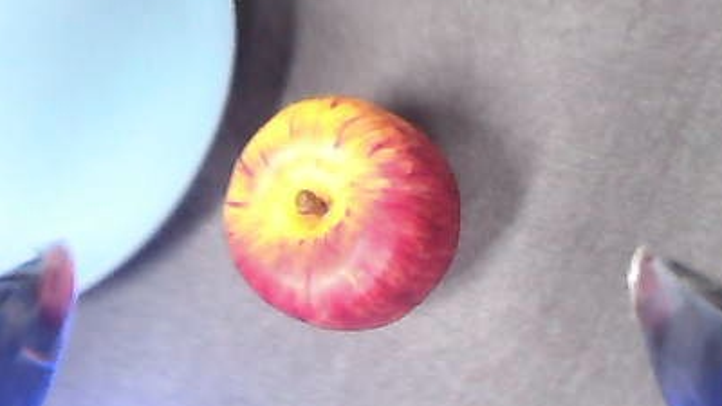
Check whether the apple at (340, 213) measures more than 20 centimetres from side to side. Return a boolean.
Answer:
false
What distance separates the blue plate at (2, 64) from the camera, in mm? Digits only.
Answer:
342
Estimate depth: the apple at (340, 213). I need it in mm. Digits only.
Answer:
226
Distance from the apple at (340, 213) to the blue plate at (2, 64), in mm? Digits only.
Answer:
191
